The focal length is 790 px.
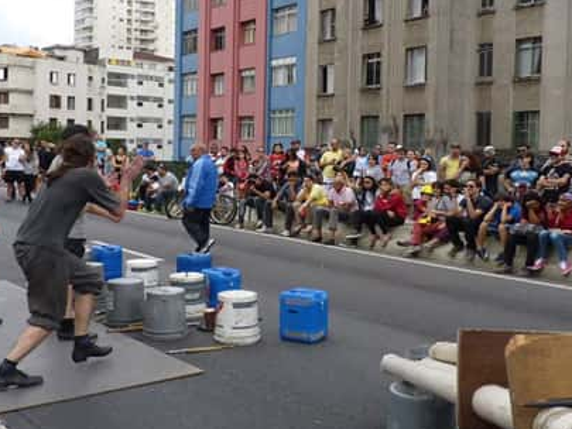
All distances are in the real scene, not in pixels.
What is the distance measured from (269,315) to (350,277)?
307 cm

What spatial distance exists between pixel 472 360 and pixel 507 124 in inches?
1151

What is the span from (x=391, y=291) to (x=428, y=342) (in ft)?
9.11

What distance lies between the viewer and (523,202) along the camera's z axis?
41.9ft

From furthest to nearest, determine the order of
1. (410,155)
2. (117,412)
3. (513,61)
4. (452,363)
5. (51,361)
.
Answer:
(513,61)
(410,155)
(51,361)
(117,412)
(452,363)

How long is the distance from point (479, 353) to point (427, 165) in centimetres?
1336

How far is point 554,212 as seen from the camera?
12556 millimetres

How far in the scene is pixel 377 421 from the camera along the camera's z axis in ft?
17.5

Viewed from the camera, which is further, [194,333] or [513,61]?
[513,61]

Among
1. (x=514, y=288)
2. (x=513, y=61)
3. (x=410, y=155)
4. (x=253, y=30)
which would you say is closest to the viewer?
(x=514, y=288)

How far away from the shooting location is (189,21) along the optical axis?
50864mm

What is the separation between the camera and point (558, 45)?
2971 centimetres

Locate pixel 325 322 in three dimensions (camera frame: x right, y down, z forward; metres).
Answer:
(0.37, 1.02, 7.50)

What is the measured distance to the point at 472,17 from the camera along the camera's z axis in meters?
33.4

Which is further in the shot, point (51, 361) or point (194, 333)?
point (194, 333)

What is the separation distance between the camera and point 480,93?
33.3 metres

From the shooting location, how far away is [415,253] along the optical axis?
1414 centimetres

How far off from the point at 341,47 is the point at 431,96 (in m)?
6.87

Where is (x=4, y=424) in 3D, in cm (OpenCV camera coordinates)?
(-181, 135, 510)

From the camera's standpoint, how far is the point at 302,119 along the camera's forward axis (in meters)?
41.4

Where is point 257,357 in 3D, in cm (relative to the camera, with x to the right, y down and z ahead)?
(-25, 124, 686)

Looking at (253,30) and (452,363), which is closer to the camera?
(452,363)

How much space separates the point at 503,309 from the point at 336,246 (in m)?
6.39
